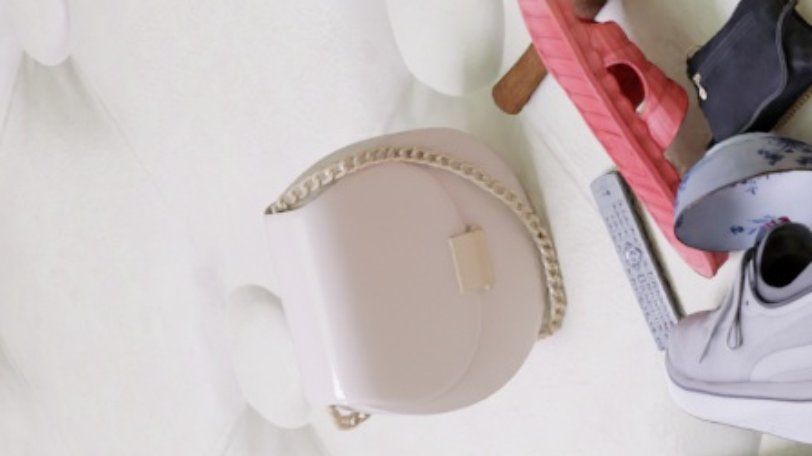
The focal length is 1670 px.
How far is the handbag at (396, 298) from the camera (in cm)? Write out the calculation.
Opposite edges: (377, 136), (453, 411)
Physical size parallel to the image plane ≈ 21.5 cm
Size in pixels = √((453 − 377)² + (411 − 136)²) = 285 px
Depth = focal length × physical size ÷ size in pixels = 1670 × 21.5 ÷ 285 = 126.0 cm
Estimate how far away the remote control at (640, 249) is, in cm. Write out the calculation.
Opposite edges: (604, 172), (671, 332)
Physical size parallel to the image plane ≈ 12.6 cm
Size in pixels = √((671 − 604)² + (332 − 172)²) = 173 px
Depth = focal length × physical size ÷ size in pixels = 1670 × 12.6 ÷ 173 = 121.6 cm
